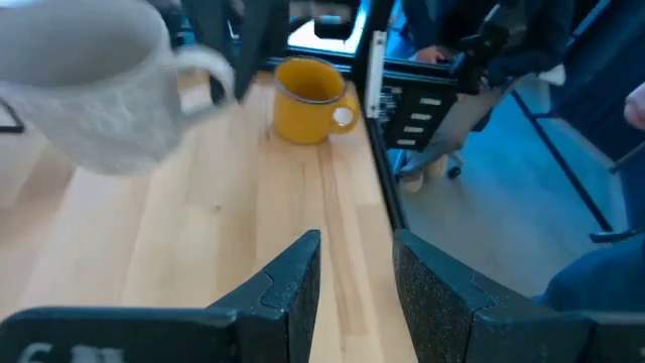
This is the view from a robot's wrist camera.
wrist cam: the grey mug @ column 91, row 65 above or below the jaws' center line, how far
up: 2.2in
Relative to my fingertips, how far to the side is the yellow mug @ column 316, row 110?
left: 1.0in
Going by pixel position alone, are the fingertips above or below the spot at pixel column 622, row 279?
above
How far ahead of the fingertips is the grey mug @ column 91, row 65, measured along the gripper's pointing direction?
4.4in
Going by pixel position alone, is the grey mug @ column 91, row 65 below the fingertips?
no
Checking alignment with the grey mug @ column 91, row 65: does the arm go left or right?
left
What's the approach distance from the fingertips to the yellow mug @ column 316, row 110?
15.6in
